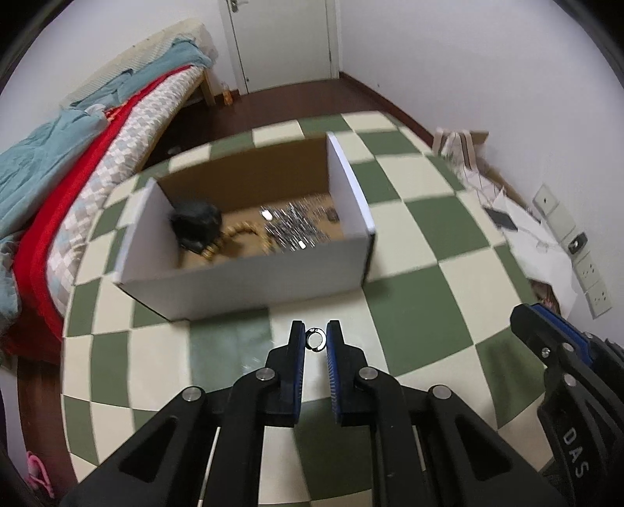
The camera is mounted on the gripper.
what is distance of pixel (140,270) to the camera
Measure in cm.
15.4 cm, roughly.
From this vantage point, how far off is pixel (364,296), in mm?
About 187 mm.
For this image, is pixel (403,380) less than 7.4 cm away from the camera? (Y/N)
N
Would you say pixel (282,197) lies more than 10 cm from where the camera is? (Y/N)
Y
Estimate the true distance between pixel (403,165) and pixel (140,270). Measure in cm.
~30.8 cm
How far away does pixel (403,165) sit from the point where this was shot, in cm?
Estimated at 27.2 cm.
